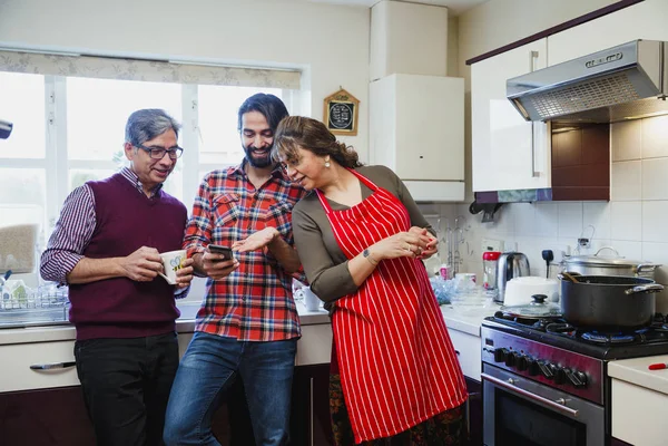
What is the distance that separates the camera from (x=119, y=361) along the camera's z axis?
193 centimetres

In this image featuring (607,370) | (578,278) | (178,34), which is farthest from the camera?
(178,34)

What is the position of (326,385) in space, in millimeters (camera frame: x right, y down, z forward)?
(-30, 673, 2541)

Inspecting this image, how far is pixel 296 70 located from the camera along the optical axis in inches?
137

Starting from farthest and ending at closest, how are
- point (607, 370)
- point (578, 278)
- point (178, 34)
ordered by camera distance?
point (178, 34)
point (578, 278)
point (607, 370)

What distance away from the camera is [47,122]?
10.3 feet

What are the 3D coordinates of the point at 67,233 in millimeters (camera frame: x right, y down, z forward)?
(-842, 33, 1932)

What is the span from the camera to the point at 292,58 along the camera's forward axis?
3.35m

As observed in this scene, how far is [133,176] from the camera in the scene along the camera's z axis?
2.05 meters

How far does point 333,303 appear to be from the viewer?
1.90 meters

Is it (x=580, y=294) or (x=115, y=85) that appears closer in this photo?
(x=580, y=294)

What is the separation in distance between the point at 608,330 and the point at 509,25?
1870 millimetres

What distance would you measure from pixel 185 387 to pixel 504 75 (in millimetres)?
1862

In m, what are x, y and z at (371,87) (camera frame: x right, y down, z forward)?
(0.21, -0.76, 3.45)

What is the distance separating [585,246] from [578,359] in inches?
35.8

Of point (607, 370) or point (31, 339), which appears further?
point (31, 339)

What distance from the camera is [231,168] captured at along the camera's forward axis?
6.91ft

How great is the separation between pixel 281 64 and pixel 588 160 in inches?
66.6

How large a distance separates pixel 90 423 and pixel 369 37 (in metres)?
2.44

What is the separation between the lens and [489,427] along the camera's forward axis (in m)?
2.32

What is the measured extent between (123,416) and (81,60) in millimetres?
1933

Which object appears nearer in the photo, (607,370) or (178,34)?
(607,370)

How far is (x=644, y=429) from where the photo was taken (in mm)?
1704
